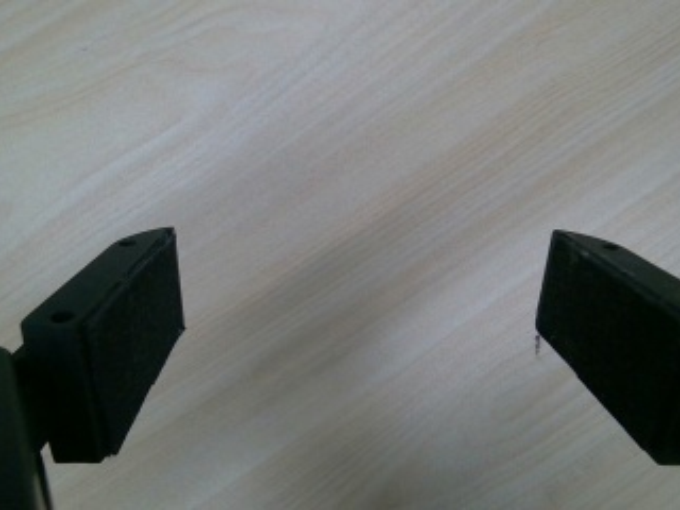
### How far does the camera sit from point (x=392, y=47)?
Measured from the camera, point (x=392, y=47) is 181 mm away.

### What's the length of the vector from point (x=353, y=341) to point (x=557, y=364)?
Between point (x=353, y=341) and point (x=557, y=364), the distance is 78 mm.

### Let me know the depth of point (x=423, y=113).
The depth of point (x=423, y=113) is 180 mm.

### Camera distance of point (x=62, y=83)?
The distance between the lens and point (x=62, y=83) is 172 mm.

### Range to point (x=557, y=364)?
Looking through the camera, point (x=557, y=364) is about 175 mm away.

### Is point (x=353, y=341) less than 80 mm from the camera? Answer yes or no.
no

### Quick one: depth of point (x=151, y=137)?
In this image, the depth of point (x=151, y=137) is roughly 172 mm.

